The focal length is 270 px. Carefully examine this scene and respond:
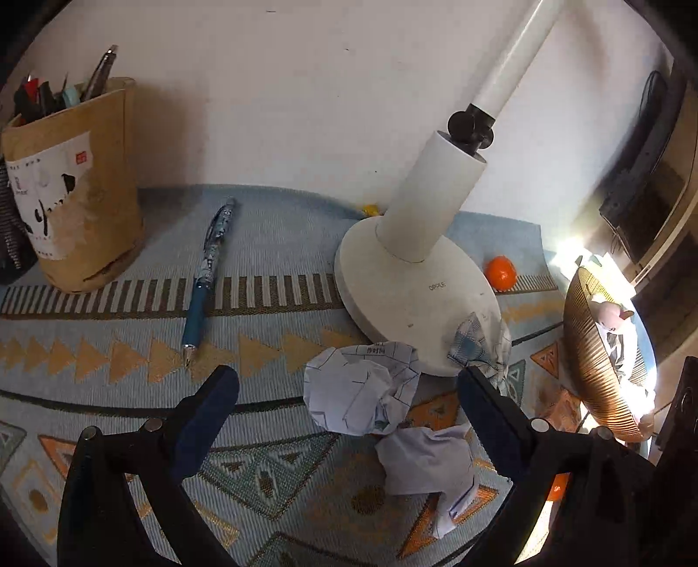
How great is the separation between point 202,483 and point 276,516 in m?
0.039

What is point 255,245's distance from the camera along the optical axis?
19.3 cm

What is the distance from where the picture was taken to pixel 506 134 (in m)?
0.222

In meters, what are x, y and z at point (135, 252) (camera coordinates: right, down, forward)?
(-0.151, -0.028, 0.148)

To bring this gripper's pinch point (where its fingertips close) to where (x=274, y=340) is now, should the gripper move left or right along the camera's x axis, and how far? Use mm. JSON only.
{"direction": "left", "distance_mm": 42}

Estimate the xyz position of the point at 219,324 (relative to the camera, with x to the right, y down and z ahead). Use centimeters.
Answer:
(-7.5, 2.0, 14.6)

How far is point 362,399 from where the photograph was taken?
106mm

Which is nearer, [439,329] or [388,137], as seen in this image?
[439,329]

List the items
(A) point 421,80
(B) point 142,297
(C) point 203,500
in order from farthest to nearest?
(A) point 421,80 > (B) point 142,297 > (C) point 203,500

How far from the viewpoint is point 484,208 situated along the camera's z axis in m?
0.316

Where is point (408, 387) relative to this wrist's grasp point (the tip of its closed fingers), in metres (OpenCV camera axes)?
(0.034, 0.016, 0.004)

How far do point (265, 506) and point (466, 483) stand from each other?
10.0cm

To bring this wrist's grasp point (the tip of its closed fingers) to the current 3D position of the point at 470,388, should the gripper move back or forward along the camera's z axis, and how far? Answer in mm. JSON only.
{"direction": "back", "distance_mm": 38}

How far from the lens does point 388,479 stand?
0.113 meters

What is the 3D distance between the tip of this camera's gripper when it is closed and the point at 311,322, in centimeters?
4.7

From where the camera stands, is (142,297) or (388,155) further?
(388,155)

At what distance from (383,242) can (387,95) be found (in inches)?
4.95

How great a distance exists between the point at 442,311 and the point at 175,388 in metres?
0.185

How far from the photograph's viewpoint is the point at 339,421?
104mm

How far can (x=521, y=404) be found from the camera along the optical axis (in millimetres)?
182

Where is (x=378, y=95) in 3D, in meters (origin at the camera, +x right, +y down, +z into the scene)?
(0.026, -0.156, 0.172)

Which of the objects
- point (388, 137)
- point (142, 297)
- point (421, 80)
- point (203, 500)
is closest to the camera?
point (203, 500)

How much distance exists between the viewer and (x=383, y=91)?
16.9 cm

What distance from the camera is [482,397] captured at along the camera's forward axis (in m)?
0.083

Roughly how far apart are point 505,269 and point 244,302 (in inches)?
10.21

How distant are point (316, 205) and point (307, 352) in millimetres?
141

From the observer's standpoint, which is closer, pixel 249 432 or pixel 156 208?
pixel 249 432
